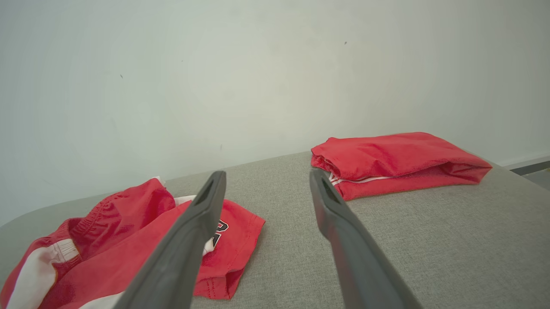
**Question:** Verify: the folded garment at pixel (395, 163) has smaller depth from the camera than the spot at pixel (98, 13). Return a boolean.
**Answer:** True

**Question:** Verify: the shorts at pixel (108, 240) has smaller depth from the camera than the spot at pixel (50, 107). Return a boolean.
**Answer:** True

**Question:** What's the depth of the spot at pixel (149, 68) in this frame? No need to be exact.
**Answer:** About 51 cm.

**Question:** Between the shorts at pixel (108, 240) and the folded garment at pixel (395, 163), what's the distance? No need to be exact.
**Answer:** About 41 cm.

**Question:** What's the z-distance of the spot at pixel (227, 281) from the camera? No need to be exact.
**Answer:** About 20 cm.

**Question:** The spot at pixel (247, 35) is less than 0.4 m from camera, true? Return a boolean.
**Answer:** False

